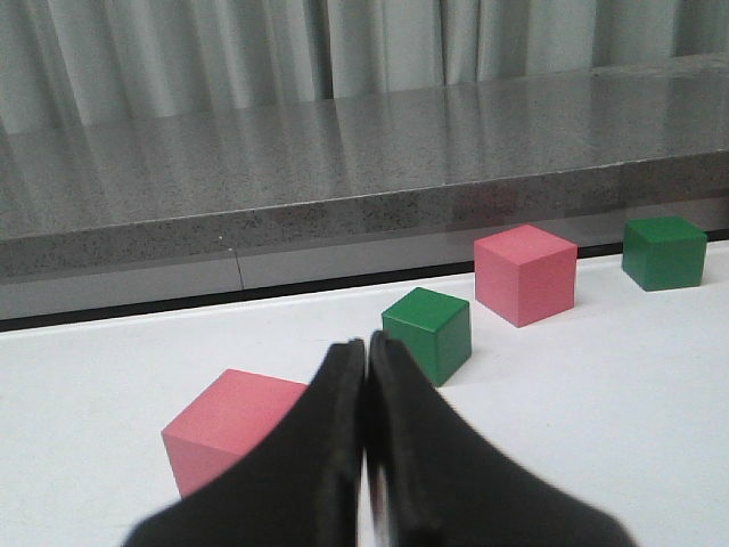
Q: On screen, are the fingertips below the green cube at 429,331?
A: yes
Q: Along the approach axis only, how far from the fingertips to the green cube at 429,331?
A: about 25.0 centimetres
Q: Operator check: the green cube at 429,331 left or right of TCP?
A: right
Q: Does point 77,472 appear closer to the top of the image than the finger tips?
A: no
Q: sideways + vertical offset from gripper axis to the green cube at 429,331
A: 4.9 centimetres to the right and 11.9 centimetres down
